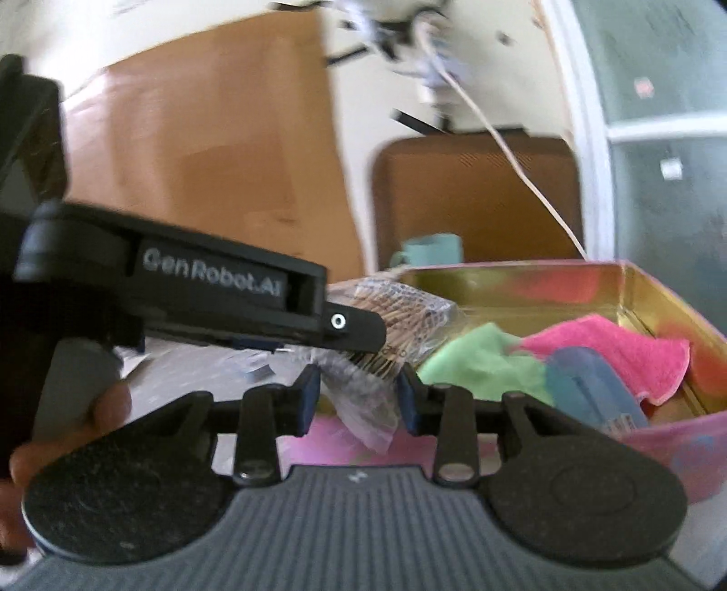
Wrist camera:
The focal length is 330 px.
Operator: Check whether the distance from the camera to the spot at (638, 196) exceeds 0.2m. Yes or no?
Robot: Yes
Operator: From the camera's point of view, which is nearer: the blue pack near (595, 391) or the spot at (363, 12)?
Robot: The blue pack near (595, 391)
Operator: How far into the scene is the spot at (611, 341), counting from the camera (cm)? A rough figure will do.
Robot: About 25cm
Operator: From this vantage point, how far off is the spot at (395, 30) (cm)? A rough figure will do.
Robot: About 41cm
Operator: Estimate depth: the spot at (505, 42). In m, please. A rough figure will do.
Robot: About 0.42m
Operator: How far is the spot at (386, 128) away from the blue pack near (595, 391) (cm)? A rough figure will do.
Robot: About 45cm
